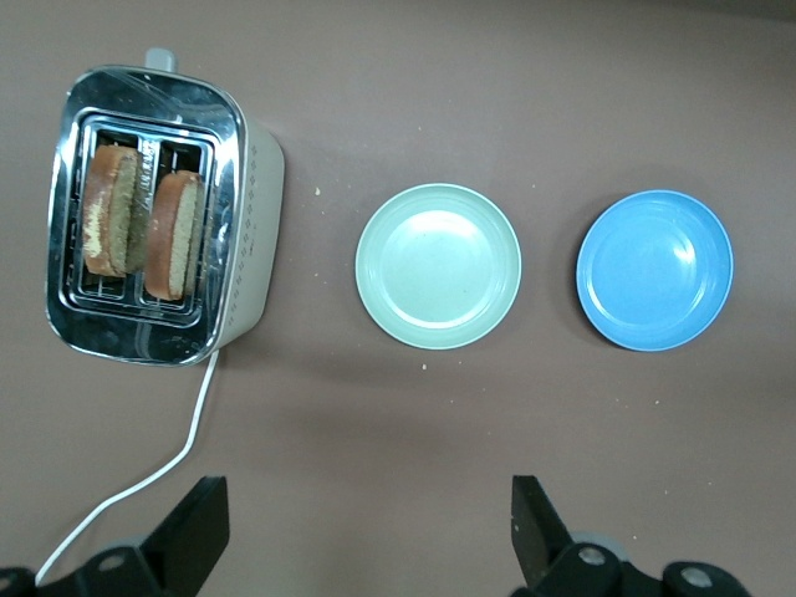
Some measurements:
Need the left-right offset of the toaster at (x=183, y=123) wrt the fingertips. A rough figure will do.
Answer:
17 cm to the left
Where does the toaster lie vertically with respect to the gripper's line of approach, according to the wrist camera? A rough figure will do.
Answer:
19 cm up
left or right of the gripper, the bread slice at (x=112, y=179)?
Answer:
Left
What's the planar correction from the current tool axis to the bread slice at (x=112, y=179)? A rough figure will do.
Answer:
21 cm to the left / 14 cm up
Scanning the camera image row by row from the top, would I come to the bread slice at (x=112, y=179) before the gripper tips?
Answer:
Yes
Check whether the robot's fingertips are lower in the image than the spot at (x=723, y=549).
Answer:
No
